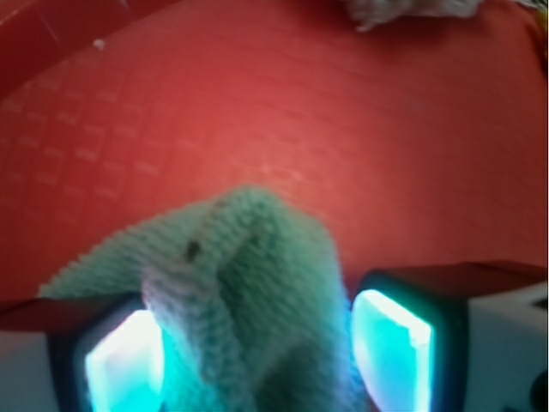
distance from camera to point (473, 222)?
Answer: 3.0 in, roughly.
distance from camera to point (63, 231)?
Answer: 2.6 in, roughly.
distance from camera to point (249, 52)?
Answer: 3.0 in, roughly.
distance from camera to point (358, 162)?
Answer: 3.0 in, roughly.
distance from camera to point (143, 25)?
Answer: 2.9 in, roughly.
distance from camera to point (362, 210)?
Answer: 2.9 in, roughly.
